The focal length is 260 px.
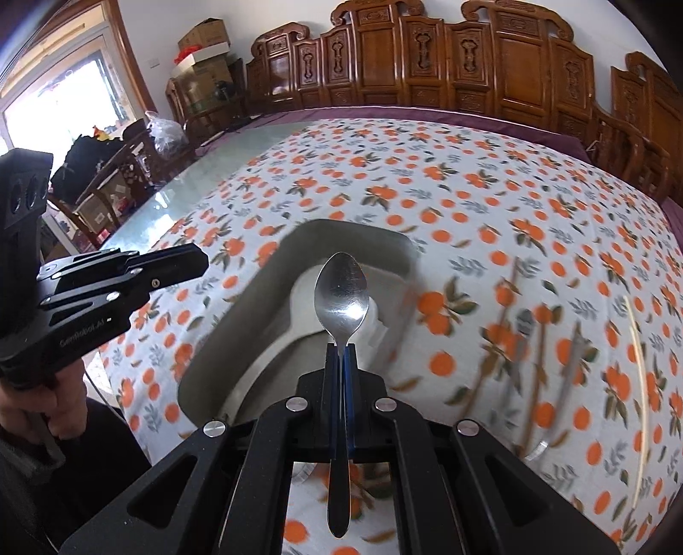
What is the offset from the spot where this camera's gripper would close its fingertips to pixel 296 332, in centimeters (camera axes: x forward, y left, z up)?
(9.6, 3.9, -0.2)

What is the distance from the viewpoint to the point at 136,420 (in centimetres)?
20.0

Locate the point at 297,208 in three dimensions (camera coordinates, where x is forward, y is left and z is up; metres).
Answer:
(0.369, 0.062, 0.116)

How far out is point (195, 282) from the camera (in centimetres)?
31.8

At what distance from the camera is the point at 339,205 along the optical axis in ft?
1.158

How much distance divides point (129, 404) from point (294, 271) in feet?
0.856

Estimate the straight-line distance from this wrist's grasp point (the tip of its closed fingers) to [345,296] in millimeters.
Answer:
35

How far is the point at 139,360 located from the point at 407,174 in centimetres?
46.7

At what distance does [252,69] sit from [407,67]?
3.848 ft

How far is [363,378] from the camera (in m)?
0.097

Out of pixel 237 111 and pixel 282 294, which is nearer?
pixel 282 294

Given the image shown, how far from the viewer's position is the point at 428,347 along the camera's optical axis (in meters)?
0.203

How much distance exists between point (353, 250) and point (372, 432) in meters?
0.202

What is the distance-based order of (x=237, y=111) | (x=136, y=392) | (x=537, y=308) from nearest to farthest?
1. (x=537, y=308)
2. (x=136, y=392)
3. (x=237, y=111)

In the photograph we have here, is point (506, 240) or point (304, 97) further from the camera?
point (304, 97)

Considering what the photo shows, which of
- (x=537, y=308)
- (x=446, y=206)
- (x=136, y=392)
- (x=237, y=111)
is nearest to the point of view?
(x=537, y=308)

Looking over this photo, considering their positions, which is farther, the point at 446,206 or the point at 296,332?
the point at 446,206

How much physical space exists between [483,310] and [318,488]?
201 millimetres

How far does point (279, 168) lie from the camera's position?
488 mm

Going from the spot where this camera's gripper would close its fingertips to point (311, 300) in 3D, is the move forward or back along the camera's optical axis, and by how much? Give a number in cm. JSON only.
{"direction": "forward", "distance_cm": 11.2}

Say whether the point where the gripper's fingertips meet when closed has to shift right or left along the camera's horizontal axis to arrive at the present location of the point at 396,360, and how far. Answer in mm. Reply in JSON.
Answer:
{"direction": "right", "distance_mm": 44}

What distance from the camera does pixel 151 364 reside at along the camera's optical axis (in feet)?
0.808

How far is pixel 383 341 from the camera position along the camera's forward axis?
0.211m

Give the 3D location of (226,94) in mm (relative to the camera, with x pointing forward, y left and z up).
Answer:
(1286, 766, 1294)

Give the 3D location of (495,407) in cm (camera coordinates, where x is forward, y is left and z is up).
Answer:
(15.8, -11.7, -9.0)

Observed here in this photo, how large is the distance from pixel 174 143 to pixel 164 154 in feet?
0.372

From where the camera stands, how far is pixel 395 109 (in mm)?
994
